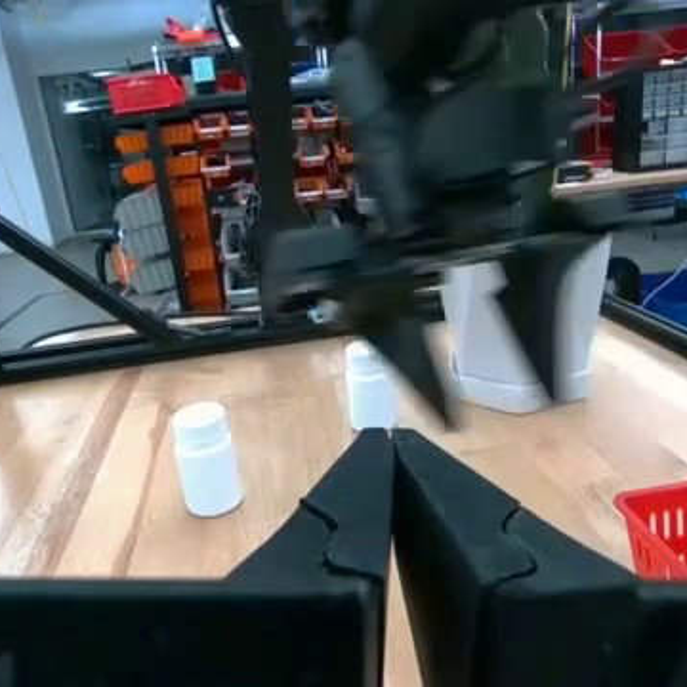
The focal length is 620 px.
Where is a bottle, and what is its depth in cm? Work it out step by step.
Pixel: (205, 457)
Edges: (196, 405), (217, 516)
Span in pixels = √((217 − 196)² + (516 − 405)²) = 113 px
True span ≈ 7.8 cm
Distance from the camera = focal length × true span ÷ span in pixels = 620 × 7.8 ÷ 113 = 42.8 cm
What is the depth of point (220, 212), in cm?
277.4
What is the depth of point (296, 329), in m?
0.751
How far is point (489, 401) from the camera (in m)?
0.525
